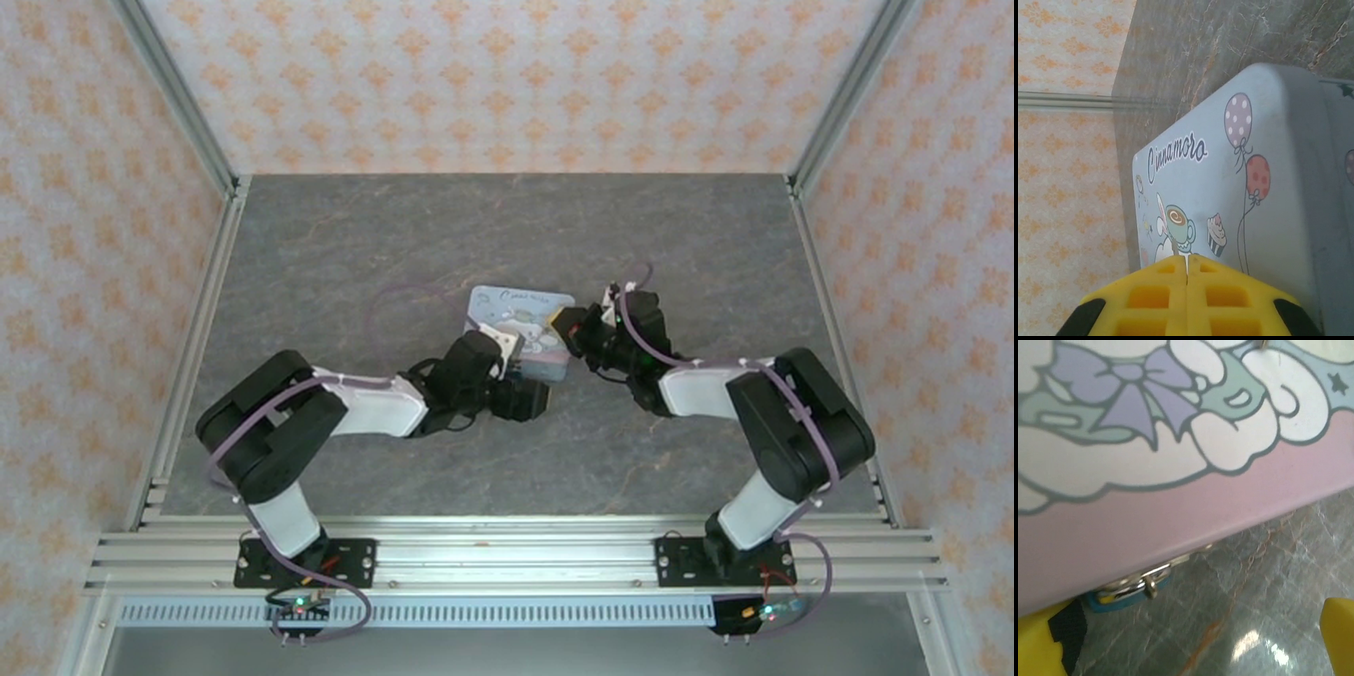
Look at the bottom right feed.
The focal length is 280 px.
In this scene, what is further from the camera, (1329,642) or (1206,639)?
(1206,639)

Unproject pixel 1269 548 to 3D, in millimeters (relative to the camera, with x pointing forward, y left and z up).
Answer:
(132, -41, -20)

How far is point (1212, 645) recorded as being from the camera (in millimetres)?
111

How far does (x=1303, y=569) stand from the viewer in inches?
5.35

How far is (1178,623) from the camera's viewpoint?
10.8cm

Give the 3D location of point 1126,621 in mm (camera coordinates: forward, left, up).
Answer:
(102, 22, -42)

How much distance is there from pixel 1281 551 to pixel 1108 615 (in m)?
0.08

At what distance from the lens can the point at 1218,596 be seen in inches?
4.59

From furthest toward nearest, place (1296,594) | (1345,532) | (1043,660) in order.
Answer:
1. (1345,532)
2. (1296,594)
3. (1043,660)

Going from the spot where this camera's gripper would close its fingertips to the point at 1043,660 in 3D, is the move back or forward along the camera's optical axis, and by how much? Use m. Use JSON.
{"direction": "back", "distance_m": 0.019}

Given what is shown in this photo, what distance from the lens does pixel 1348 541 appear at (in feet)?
0.50

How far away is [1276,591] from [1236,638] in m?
0.03

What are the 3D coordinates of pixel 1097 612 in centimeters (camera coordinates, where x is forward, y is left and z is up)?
(9.9, 3.1, -3.7)

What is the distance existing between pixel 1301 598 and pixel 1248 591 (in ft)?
0.10

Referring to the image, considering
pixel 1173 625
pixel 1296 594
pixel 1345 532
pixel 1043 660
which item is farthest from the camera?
pixel 1345 532

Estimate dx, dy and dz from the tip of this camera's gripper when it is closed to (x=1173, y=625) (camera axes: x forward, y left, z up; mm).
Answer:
(14, 10, -11)

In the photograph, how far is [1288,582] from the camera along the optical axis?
131 millimetres

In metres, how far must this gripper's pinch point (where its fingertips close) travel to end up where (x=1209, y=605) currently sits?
0.02

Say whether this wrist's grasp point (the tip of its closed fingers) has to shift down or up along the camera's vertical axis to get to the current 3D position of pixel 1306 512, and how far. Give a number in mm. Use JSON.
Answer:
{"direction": "up", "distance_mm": 33}

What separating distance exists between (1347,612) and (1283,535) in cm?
6.2

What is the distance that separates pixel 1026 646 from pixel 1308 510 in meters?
0.14

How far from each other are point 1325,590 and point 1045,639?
0.13 m

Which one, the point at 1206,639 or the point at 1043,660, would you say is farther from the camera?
the point at 1206,639

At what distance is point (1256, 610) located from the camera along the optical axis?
0.398ft

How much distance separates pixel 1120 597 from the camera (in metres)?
0.10

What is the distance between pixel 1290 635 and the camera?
12.4cm
